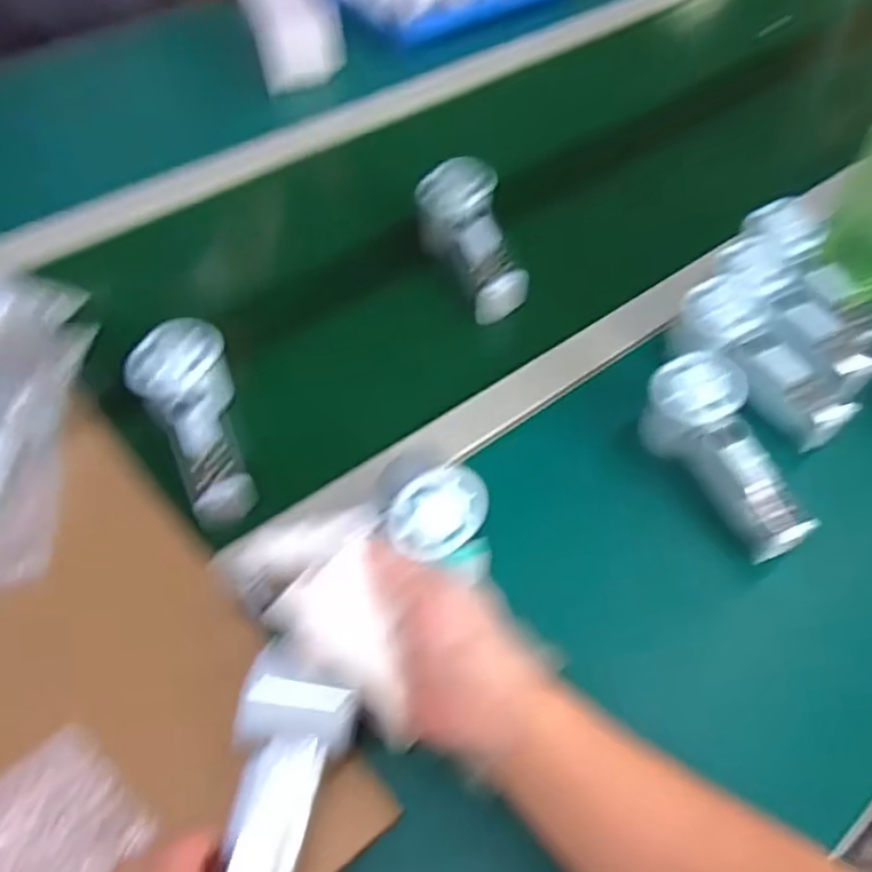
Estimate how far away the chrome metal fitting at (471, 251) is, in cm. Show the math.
Endpoints: (444, 161), (495, 323)
Actual size ~ 15.6 cm
Size in pixels = sqrt((495 - 444)**2 + (323 - 161)**2) = 170 px
Focal length ~ 730 px
Depth = focal length * actual size / size in pixels = 730 * 15.6 / 170 = 67.0 cm
